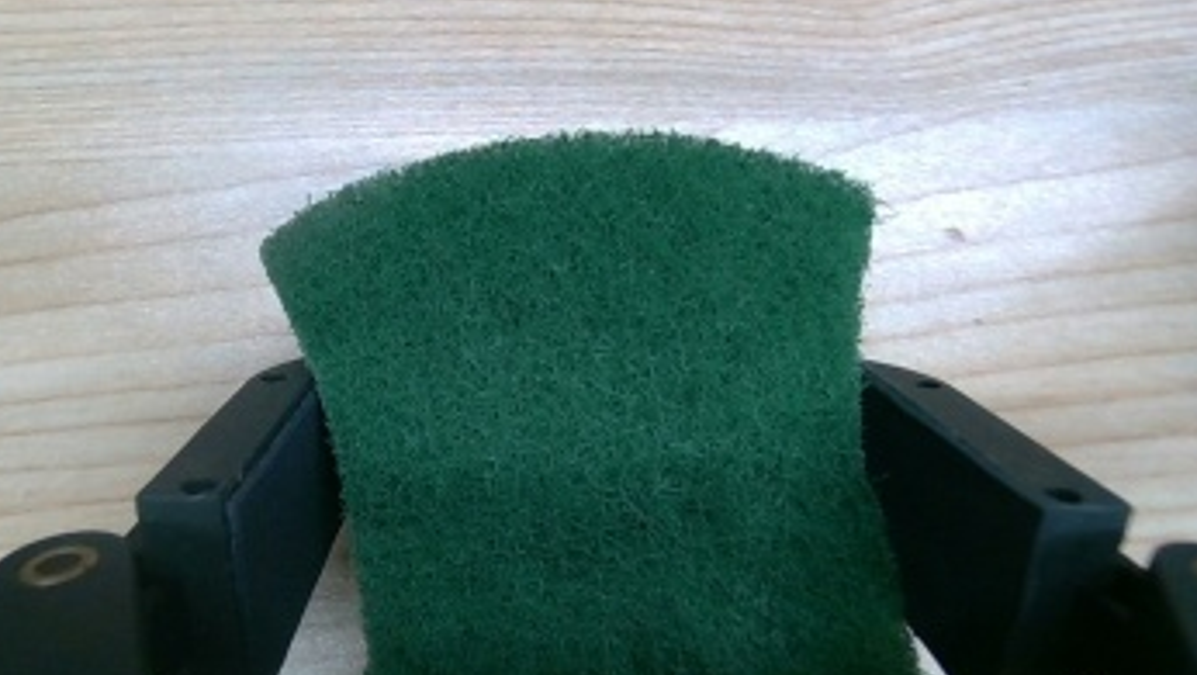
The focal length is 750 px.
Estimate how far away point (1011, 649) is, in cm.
6.9
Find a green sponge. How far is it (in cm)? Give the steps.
Position in the image: (569, 299)
Endpoints: (349, 520), (858, 437)
Size in the image = √((858 - 349)² + (520 - 437)²) = 516 px
Physical size ≈ 5.3 cm
Distance from the camera = focal length · physical size / size in the image = 750 · 5.3 / 516 = 7.7 cm
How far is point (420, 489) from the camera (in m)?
0.073
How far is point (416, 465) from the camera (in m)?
0.074
